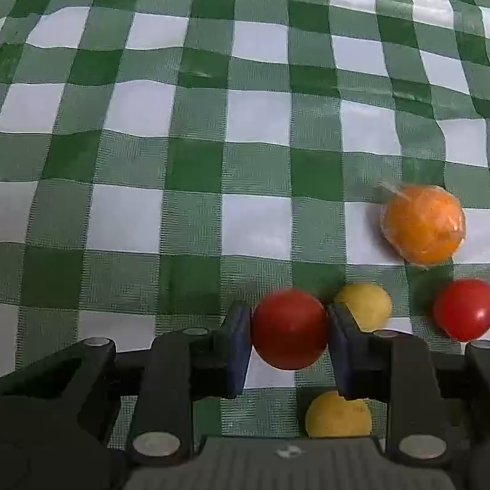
In the picture, if the orange near x=424, y=224 slid a little to the right, would the sideways gap between the orange near x=424, y=224 and the small yellow fruit near x=329, y=416 widen?
1) yes
2) no
-> 1
If your gaze crosses the photo side to side and lands on the small yellow fruit near x=329, y=416 later than the orange near x=424, y=224, which edge is it heading toward, right or left?
1) left
2) right
-> 1
If the photo were a map with north at the top, would the orange near x=424, y=224 be south of the small yellow fruit near x=329, y=416?
1) yes
2) no
-> 2
